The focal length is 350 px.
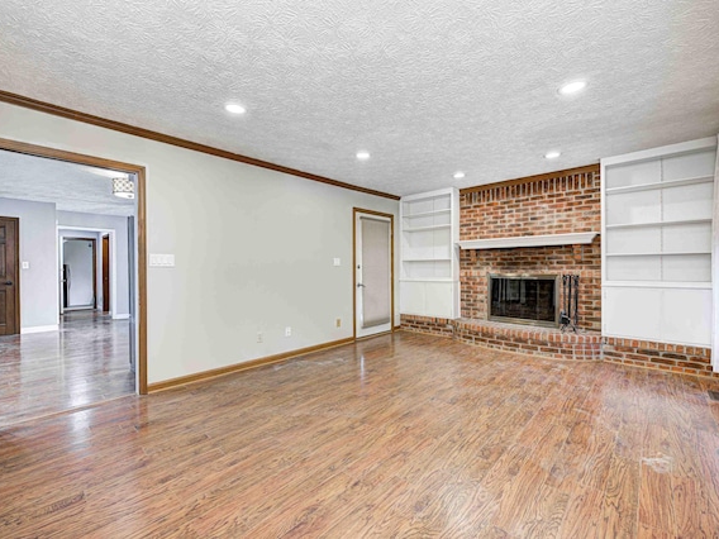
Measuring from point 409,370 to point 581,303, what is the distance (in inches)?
101

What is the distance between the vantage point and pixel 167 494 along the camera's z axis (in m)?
1.84

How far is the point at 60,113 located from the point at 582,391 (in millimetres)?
5119

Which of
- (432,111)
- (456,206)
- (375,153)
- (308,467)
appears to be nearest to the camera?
(308,467)

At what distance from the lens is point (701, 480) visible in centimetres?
193

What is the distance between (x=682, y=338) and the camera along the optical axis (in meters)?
3.85

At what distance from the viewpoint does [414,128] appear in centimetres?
328

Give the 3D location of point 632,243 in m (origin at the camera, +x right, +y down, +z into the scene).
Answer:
(3.27, -0.31, 4.24)

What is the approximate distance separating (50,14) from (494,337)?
17.3 feet

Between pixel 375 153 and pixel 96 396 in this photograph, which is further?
pixel 375 153

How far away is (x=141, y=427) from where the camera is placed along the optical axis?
2619 millimetres

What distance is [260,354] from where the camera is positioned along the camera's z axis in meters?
4.23

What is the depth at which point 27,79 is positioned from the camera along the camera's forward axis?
7.82 ft

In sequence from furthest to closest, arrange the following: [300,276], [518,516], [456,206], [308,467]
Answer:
[456,206] > [300,276] > [308,467] > [518,516]

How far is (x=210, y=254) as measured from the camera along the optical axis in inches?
149

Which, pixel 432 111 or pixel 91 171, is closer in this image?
pixel 432 111

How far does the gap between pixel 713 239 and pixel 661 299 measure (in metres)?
0.80

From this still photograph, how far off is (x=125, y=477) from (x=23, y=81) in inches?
106

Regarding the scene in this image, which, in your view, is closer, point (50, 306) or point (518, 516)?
point (518, 516)

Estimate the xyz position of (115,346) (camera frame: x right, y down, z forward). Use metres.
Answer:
(-3.71, 1.17, 5.36)

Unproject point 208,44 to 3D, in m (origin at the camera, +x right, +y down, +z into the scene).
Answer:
(-0.87, -1.29, 2.02)

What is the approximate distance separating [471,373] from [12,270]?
25.7 ft

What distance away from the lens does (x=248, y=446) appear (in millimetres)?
2345
